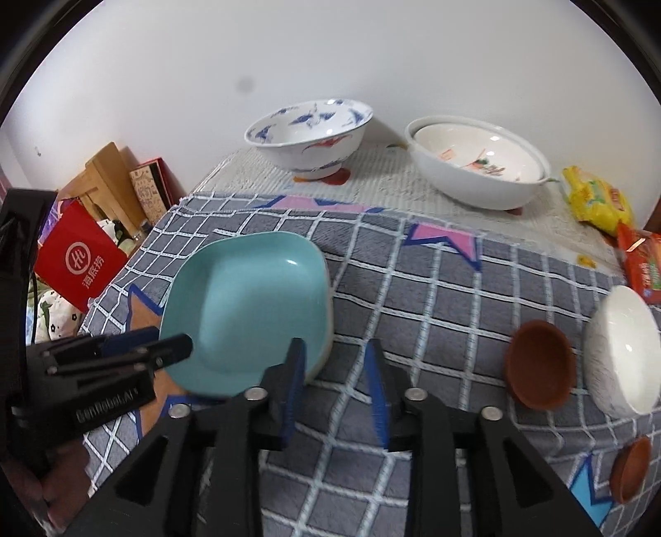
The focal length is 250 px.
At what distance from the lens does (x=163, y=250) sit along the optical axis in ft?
0.96

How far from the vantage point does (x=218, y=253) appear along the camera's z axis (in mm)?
229

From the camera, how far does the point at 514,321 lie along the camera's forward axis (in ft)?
0.60

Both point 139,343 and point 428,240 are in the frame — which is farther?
point 428,240

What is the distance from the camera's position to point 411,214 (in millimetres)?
254

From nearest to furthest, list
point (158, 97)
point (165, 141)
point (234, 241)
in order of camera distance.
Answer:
point (234, 241) < point (158, 97) < point (165, 141)

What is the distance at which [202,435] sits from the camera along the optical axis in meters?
0.06

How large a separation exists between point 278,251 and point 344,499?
21.1 centimetres

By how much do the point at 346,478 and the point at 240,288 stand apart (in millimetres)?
181

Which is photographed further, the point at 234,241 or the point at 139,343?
the point at 234,241

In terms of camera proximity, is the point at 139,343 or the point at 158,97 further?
the point at 158,97

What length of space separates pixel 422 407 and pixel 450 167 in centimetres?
23.2

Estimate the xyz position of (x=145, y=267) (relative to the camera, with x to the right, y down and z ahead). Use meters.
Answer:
(-0.258, -0.019, 0.275)

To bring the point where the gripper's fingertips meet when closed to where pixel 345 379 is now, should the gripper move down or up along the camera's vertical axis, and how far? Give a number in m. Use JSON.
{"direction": "down", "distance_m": 0.032}

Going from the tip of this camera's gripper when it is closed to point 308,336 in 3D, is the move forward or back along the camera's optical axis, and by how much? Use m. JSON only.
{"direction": "forward", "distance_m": 0.059}

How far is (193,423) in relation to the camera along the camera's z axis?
61mm

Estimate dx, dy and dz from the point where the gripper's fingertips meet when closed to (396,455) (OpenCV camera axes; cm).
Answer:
(3.9, 7.8, 0.7)

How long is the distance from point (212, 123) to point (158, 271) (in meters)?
0.38

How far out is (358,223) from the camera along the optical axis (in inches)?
9.70

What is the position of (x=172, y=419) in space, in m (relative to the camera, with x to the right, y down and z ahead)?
(-0.049, 0.042, 0.057)

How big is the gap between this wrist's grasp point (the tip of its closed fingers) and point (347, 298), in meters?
0.09

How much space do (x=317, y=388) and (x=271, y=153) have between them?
0.862 feet

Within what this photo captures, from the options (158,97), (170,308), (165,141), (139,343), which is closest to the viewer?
(139,343)

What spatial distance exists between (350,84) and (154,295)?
0.41 m

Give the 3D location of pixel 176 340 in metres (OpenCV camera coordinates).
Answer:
(-0.107, 0.039, 0.144)

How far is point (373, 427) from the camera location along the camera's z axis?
146 millimetres

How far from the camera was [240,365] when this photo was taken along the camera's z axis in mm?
182
